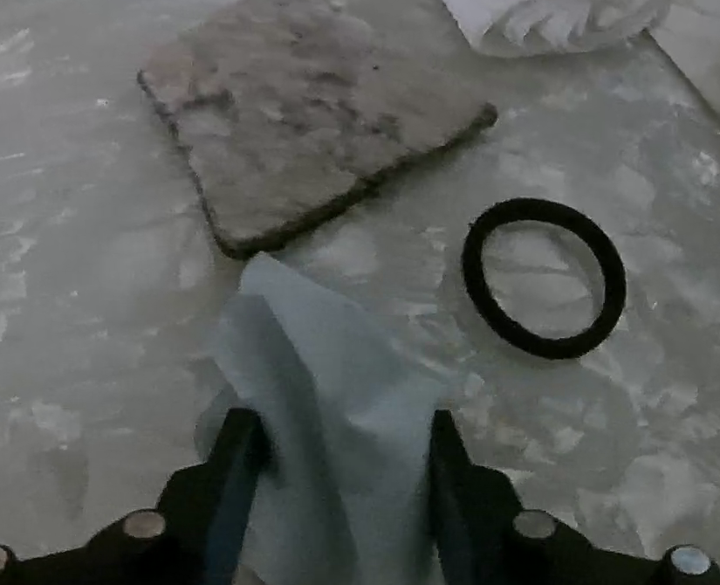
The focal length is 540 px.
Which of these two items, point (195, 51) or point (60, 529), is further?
point (195, 51)

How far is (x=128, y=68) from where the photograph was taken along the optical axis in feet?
0.559

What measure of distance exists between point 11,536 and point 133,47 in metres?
0.172

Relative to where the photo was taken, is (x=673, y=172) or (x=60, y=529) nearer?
(x=60, y=529)

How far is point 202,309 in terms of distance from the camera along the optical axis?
137 millimetres

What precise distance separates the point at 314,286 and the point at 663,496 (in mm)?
110

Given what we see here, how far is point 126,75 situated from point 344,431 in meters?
0.146

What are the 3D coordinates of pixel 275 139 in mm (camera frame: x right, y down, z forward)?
(-24, -44, 147)

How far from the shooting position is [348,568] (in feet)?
0.365

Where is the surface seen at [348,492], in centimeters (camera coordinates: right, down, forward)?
(-0.2, 4.4, 11.1)

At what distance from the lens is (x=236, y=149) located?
0.481ft

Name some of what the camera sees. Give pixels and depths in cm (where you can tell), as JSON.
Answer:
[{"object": "black ring", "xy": [545, 278]}, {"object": "light blue cloth", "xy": [327, 396], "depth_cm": 11.6}, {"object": "grey mat", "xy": [301, 120], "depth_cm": 15.0}]

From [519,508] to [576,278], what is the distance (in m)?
0.079

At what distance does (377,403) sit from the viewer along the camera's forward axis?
0.378 ft

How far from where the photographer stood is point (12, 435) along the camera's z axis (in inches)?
4.81

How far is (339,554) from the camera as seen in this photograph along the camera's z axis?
112 millimetres

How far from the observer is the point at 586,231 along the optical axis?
0.142m
